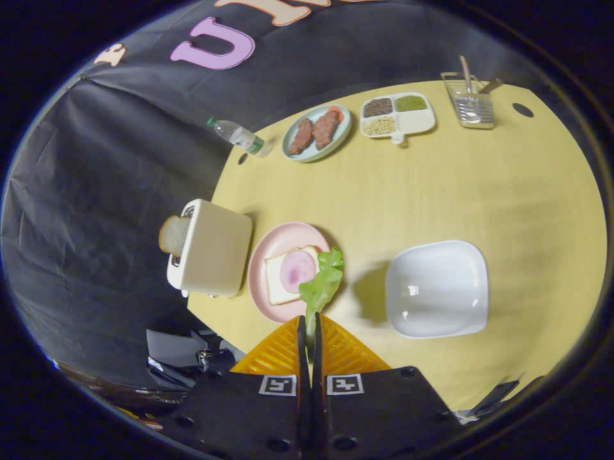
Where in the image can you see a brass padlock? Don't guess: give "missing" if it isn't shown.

missing

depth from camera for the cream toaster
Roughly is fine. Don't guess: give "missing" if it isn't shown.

Approximately 17 inches

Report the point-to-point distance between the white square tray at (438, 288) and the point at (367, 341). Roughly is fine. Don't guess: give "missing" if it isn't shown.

Approximately 6 inches

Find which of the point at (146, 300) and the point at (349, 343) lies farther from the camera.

The point at (146, 300)

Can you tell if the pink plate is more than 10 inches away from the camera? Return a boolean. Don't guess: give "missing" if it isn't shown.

True

